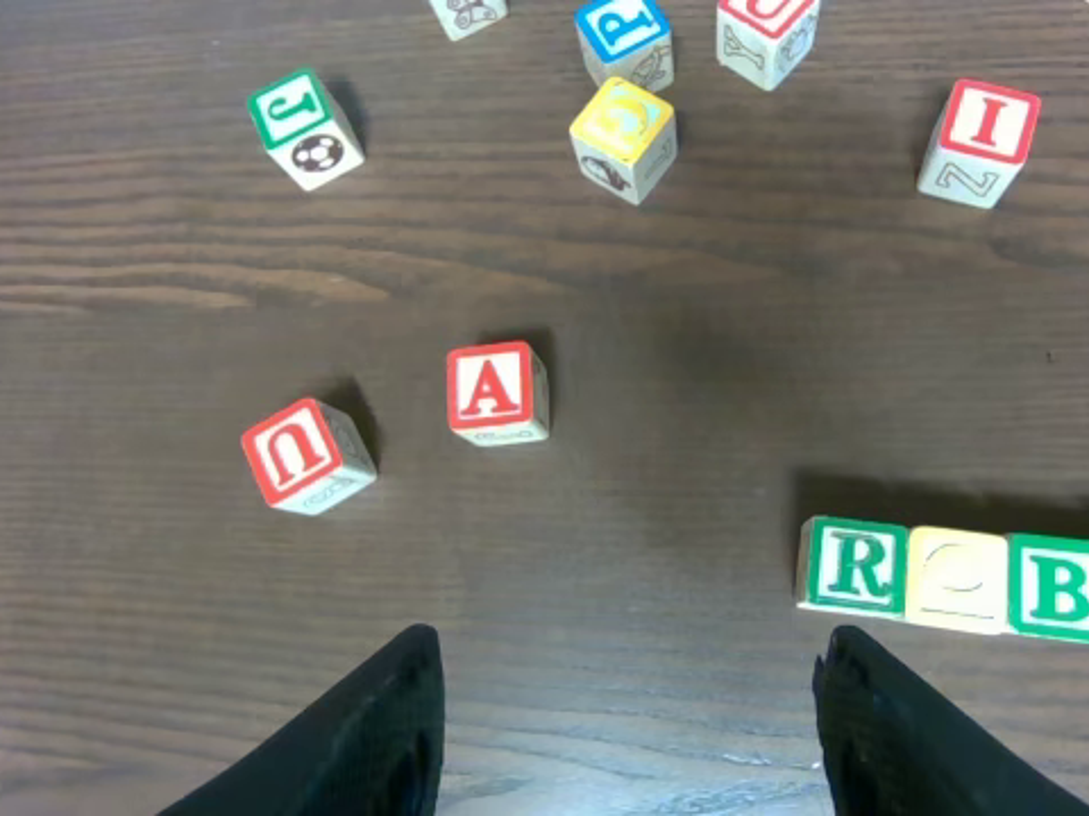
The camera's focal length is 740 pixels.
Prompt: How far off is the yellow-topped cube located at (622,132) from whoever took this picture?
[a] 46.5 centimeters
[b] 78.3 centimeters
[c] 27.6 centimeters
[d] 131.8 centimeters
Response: [c]

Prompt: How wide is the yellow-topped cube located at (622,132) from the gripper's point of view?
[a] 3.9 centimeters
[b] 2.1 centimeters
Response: [a]

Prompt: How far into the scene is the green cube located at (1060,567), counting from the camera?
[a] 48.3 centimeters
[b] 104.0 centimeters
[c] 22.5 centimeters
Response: [c]

